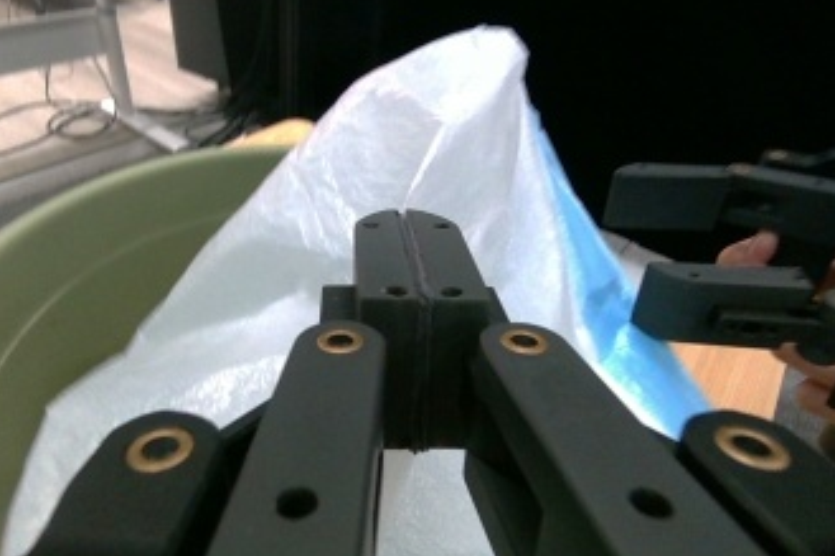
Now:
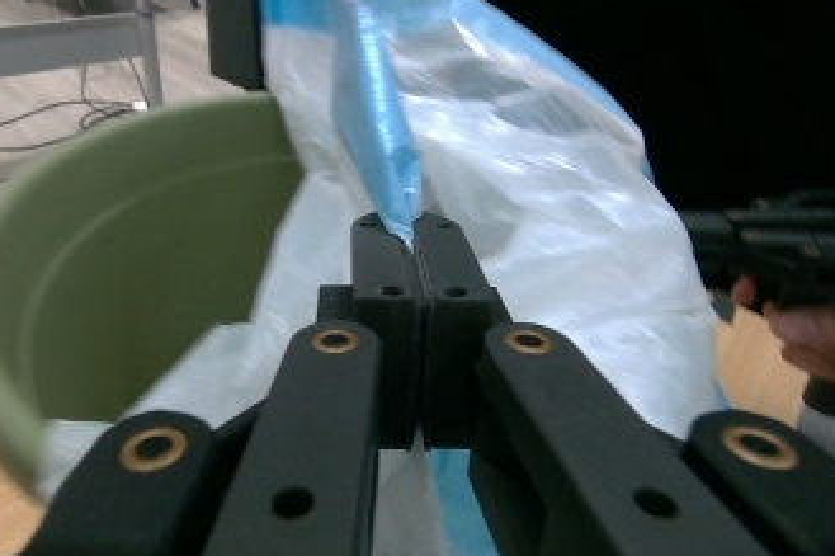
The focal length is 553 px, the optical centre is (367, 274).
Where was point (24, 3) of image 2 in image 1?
out of view
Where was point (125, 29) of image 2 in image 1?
[86, 27]
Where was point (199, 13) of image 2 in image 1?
[163, 4]
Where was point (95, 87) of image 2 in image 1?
[60, 87]
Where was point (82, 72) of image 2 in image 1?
[45, 72]
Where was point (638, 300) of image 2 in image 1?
hidden
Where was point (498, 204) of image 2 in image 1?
hidden
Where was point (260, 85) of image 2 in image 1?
[231, 81]
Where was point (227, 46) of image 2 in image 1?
[193, 40]
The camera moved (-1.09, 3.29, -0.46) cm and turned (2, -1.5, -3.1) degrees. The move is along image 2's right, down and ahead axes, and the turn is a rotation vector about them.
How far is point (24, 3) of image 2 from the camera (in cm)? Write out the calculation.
In image 1: out of view, so can't triangulate
Depth by eye ≈ 307.6 cm
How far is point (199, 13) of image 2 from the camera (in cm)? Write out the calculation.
In image 1: (163, 4)
Lens distortion: small
With the camera's turn undone = (163, 4) rotated by (-2, 1.5, 3.1) degrees = (196, 20)
Disparity in y = 20 − 13 = 7 px, too small to triangulate
Depth by eye ≈ 334.0 cm
